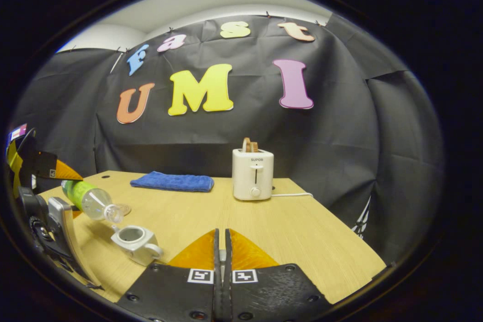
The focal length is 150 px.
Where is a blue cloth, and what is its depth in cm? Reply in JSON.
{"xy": [156, 180], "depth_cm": 58.9}
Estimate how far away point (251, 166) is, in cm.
41.9
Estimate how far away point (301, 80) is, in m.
0.464
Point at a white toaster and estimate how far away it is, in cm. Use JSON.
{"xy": [252, 174], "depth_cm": 42.5}
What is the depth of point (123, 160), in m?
0.800
